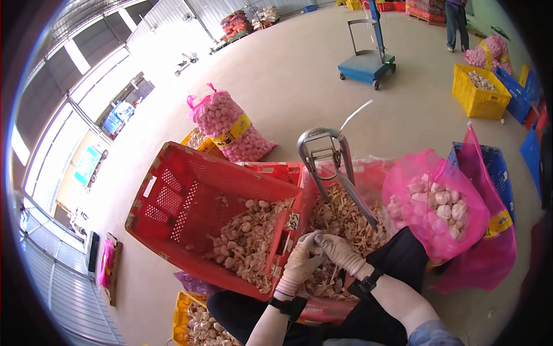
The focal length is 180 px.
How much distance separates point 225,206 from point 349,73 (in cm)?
160.1

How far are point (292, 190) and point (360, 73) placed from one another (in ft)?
4.588

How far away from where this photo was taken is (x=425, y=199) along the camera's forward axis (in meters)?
0.414

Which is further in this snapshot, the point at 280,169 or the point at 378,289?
the point at 280,169

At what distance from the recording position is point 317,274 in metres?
0.637

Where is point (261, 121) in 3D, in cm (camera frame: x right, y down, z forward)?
(-25.1, -54.5, 196.8)

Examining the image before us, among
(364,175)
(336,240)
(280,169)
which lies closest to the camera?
(336,240)

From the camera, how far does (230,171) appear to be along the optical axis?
0.694 meters

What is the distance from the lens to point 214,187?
36.54 inches

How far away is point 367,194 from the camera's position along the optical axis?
0.740m

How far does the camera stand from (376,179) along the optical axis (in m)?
0.662

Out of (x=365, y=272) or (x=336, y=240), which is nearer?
(x=365, y=272)

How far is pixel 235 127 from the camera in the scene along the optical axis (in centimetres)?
116.1

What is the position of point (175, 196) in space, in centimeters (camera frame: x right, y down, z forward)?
(-55.1, 13.8, 77.9)

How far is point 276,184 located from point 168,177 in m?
0.531

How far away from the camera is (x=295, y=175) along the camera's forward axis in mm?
832

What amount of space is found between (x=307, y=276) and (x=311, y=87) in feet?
6.399

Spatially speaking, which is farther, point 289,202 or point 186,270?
point 289,202

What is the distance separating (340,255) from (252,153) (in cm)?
104.0

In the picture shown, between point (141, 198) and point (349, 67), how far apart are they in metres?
1.886

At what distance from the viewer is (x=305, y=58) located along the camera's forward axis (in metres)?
2.267

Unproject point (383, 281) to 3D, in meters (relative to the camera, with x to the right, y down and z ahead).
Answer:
(0.231, 0.259, 0.303)

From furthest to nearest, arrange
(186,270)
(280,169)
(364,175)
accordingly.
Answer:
(280,169), (364,175), (186,270)
